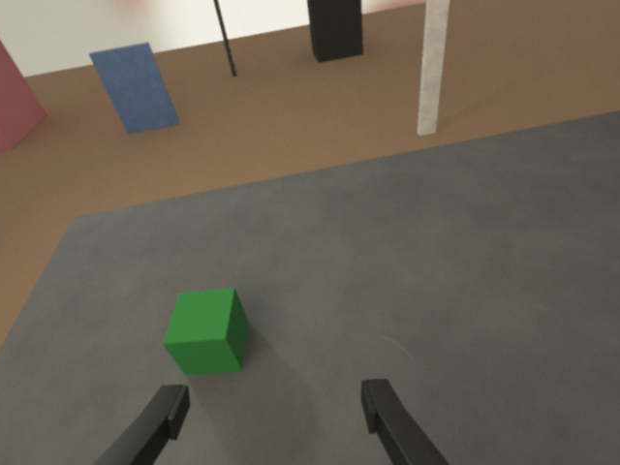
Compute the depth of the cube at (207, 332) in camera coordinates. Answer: Its depth is about 8.9 inches.
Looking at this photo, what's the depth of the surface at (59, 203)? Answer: Its depth is about 73.6 inches.
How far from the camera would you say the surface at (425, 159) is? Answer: It's roughly 16.4 inches from the lens.
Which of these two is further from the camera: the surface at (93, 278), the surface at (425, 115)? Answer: The surface at (425, 115) is further.
